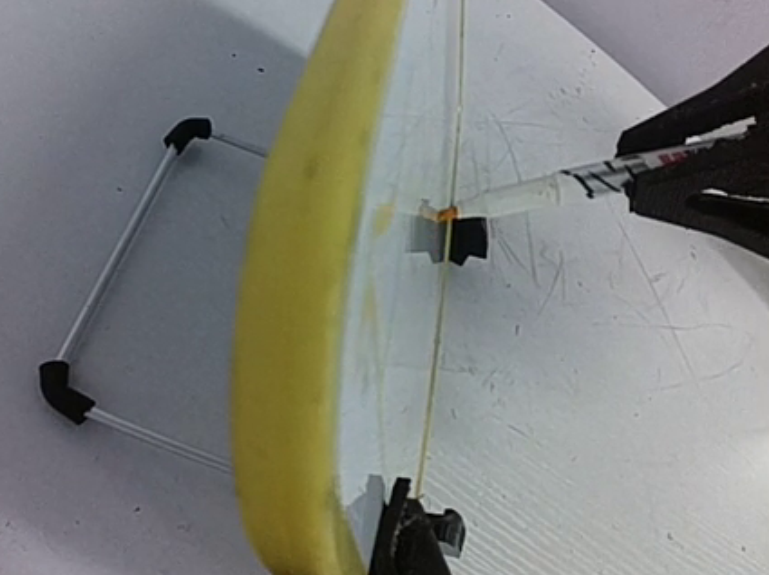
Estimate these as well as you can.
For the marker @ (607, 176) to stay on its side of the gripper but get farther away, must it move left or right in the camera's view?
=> Right.
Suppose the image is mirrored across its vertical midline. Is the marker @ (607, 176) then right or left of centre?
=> Left.
